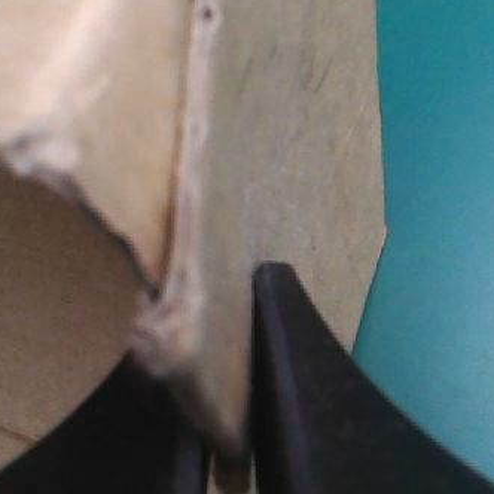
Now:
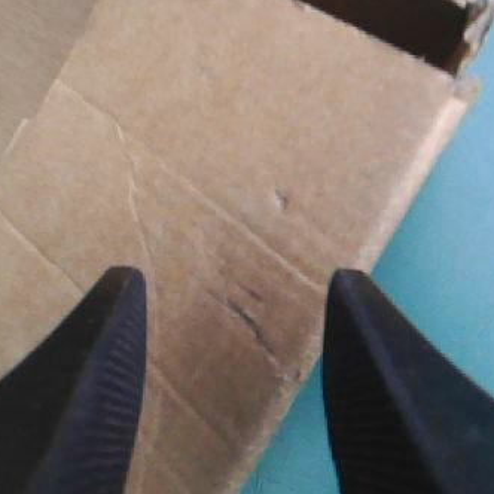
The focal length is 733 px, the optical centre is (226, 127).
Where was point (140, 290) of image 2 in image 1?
on the gripper
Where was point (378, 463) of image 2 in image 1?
on the gripper
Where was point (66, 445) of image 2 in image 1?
on the gripper
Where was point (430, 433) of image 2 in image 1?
on the gripper
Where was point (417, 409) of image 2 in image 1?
on the gripper
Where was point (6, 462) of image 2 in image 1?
on the gripper
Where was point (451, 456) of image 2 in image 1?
on the gripper
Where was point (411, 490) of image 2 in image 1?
on the gripper
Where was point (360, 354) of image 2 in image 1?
on the gripper
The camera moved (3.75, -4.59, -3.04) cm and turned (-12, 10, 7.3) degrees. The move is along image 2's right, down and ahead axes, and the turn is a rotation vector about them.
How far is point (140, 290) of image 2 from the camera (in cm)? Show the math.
In image 1: it moves with the camera, so can't triangulate
Depth ~ 11.2 cm
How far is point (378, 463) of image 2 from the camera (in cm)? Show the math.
In image 1: it moves with the camera, so can't triangulate
Depth ~ 8.6 cm
